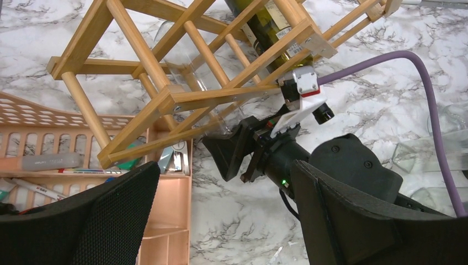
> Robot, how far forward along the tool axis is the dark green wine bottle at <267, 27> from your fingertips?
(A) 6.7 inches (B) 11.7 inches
B
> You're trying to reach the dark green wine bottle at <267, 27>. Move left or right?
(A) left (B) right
B
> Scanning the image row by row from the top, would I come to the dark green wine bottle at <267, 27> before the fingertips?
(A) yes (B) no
A
